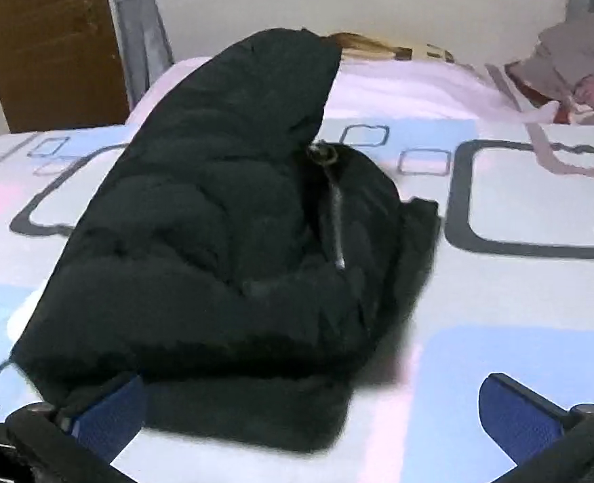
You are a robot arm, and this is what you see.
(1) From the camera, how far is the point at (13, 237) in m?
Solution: approximately 0.49 m
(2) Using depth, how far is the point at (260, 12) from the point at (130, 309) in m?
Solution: approximately 1.87 m
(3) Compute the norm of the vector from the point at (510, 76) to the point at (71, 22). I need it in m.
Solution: approximately 1.85 m
